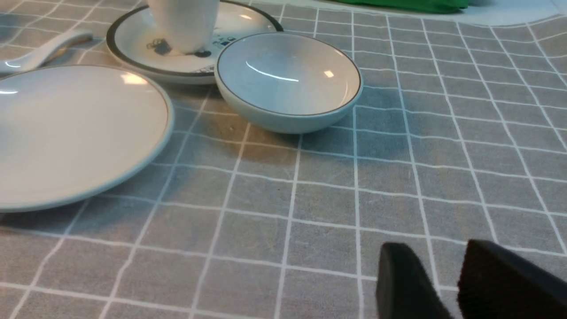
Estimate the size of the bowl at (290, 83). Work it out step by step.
Physical size ≈ 12.2 cm
Edges: (214, 67), (357, 99)
Size in the image = sqrt((357 - 214)^2 + (99 - 67)^2) = 147 px
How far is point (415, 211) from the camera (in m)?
0.300
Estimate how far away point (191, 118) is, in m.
0.366
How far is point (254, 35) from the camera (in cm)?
38.2
